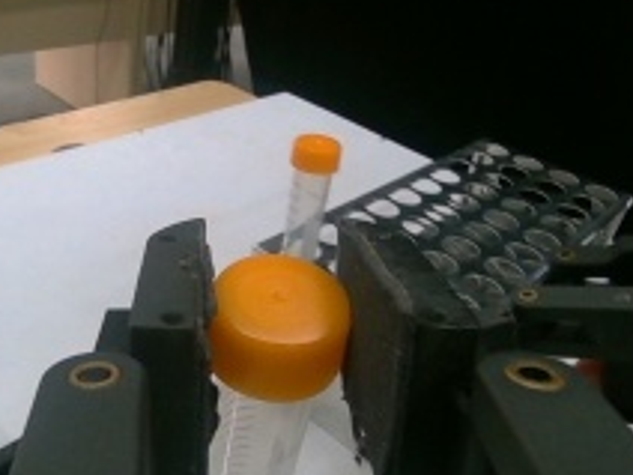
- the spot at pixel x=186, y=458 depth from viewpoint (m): 0.08
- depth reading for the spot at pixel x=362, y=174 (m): 0.57
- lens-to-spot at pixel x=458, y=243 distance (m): 0.35
